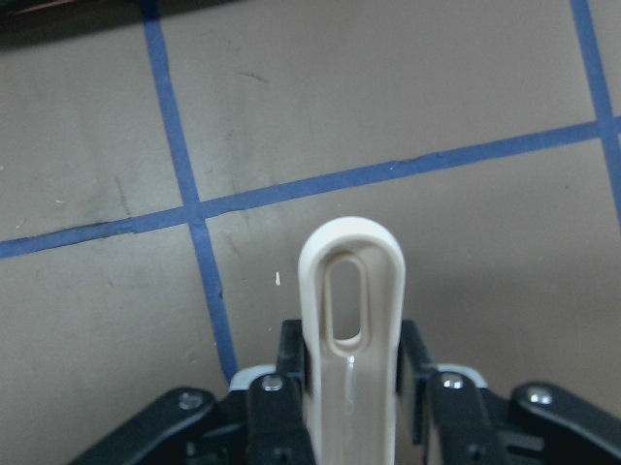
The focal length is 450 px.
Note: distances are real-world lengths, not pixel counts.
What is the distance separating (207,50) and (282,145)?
0.231ft

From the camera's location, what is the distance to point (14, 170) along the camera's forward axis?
0.873 feet

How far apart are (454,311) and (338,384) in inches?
4.56

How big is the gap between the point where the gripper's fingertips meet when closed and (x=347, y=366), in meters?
0.010

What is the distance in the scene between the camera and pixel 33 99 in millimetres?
265

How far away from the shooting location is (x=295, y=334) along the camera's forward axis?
143 millimetres

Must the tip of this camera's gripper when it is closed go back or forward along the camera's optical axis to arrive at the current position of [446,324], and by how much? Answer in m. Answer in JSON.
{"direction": "forward", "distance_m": 0.097}

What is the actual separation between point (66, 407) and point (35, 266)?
0.085 m

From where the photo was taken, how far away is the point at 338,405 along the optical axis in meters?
0.167

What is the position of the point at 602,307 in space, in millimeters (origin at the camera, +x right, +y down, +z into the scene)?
(159, 43, 252)

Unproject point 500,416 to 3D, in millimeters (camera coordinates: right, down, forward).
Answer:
(35, 35, 86)

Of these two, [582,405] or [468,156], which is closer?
[582,405]

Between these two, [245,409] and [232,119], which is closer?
[245,409]

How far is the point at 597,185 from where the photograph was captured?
0.827 ft

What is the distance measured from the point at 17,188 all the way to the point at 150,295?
0.334 ft

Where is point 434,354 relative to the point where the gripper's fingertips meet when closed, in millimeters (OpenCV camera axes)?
(54, 31, 97)

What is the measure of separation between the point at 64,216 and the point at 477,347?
250 millimetres

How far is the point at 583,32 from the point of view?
0.252 meters

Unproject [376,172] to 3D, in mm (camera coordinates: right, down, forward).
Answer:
(33, -33, 257)

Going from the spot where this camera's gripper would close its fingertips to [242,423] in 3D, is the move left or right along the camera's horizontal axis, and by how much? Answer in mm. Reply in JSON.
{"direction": "left", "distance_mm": 26}

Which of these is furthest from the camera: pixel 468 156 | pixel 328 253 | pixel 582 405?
pixel 468 156

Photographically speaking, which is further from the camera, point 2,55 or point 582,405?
point 2,55

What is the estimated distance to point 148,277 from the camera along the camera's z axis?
263 millimetres

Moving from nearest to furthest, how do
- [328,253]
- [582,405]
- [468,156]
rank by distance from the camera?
[582,405] < [328,253] < [468,156]

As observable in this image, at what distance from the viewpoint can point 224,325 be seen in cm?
26.1

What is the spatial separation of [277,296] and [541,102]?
185 mm

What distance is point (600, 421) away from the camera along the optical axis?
0.092 meters
